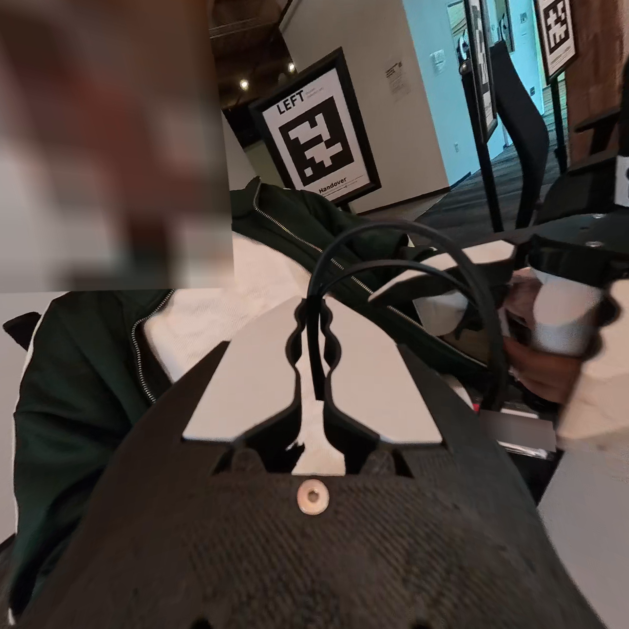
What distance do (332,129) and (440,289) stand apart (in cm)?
68.0

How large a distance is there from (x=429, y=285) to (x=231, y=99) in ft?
19.91

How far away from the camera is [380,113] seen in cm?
373.1

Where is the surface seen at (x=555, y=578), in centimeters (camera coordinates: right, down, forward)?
(4.1, 4.4, 4.5)

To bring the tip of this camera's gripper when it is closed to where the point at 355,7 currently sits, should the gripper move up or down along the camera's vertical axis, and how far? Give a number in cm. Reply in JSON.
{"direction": "up", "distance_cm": 371.6}

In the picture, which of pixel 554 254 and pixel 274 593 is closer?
pixel 274 593

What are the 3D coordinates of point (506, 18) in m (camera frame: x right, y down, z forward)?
(2.772, -4.258, 3.801)

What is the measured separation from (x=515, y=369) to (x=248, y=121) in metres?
6.07

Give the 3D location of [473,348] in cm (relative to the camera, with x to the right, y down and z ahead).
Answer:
(22.9, 4.9, 38.0)

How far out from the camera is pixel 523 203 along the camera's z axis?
89.8cm

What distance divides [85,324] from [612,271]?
1.441ft

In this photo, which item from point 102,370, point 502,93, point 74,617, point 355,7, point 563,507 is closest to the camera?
point 74,617

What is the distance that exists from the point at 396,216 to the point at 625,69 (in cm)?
424.6

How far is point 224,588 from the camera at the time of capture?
0.131ft

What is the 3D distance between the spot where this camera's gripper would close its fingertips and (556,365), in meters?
0.14

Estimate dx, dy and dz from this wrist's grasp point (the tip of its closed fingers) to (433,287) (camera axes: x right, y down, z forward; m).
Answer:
(0.074, -0.009, 0.017)

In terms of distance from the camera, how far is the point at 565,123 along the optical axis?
2.19 metres

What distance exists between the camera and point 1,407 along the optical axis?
4.907 feet

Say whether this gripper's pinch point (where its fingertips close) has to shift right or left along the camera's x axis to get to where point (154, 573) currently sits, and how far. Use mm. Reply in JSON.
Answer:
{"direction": "left", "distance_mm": 24}

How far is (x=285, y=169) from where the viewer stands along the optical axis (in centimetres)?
72.4

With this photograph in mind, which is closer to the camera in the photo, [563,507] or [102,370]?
[563,507]

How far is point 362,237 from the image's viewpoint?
418 mm

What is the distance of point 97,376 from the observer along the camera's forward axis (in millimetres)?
288

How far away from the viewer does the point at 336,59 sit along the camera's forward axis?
1.946ft

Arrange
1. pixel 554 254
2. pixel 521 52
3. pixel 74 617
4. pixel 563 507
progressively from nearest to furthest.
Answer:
1. pixel 74 617
2. pixel 554 254
3. pixel 563 507
4. pixel 521 52

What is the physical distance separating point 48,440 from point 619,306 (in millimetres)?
419

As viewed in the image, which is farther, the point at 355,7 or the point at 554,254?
the point at 355,7
